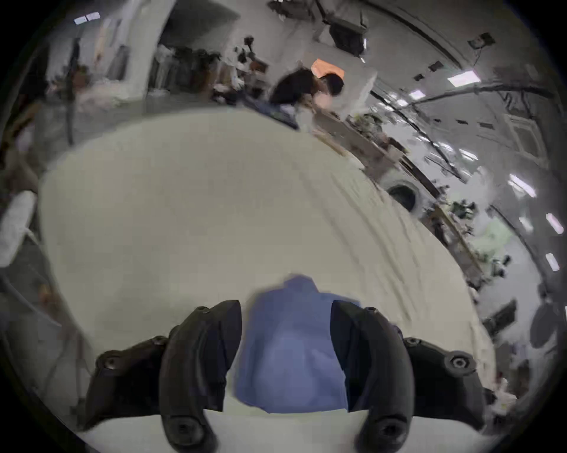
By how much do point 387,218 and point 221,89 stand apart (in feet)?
12.324

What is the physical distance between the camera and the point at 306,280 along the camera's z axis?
0.829 feet

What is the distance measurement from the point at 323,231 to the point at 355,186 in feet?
1.242

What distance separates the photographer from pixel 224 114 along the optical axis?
54.9 centimetres

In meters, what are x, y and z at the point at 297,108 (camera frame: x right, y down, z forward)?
(0.132, -1.121, 1.330)

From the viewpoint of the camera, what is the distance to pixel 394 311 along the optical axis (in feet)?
0.940

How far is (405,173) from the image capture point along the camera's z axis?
1219 millimetres

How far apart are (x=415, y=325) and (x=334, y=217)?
13.84 inches

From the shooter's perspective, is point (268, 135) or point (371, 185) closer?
point (268, 135)

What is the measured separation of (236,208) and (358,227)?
310 millimetres

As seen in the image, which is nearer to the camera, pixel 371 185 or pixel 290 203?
pixel 290 203

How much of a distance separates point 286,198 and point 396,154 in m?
1.478

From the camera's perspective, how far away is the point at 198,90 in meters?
2.873

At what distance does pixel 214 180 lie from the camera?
0.991 feet

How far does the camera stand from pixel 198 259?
0.667 feet

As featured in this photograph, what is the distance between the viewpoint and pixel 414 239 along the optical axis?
0.597 m

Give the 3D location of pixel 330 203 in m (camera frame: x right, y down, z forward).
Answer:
(0.121, -0.061, 0.425)

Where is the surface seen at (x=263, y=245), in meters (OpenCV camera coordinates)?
(-0.031, 0.029, 0.262)

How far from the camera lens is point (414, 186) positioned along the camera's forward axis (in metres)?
1.238

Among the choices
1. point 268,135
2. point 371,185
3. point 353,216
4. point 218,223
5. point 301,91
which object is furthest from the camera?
point 301,91

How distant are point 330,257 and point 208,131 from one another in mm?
470

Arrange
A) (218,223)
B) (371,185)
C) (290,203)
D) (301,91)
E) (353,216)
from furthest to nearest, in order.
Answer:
(301,91), (371,185), (353,216), (290,203), (218,223)

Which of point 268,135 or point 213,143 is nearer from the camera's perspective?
point 213,143
